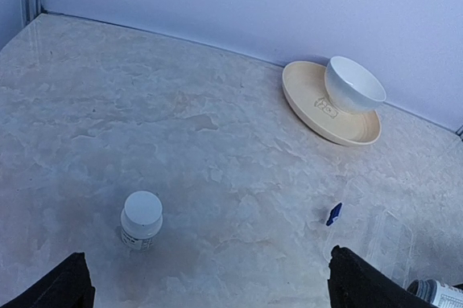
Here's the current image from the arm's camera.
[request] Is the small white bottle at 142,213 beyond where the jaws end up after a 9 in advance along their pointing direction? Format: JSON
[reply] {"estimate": false}
